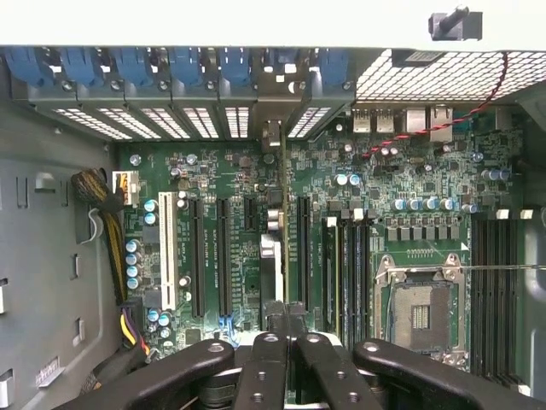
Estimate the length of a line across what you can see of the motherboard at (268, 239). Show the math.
Physical size ≈ 27.5 cm
Edges: (126, 238), (472, 242)
Size in the image = √((472 − 126)² + (242 − 238)²) = 346 px
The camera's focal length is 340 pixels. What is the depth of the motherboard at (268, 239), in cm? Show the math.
Distance = focal length × physical size ÷ size in the image = 340 × 27.5 ÷ 346 = 27.0 cm
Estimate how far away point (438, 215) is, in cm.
26.9
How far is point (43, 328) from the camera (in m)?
0.163
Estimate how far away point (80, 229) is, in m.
0.199
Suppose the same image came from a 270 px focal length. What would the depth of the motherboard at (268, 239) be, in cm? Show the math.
Distance = focal length × physical size ÷ size in the image = 270 × 27.5 ÷ 346 = 21.5 cm
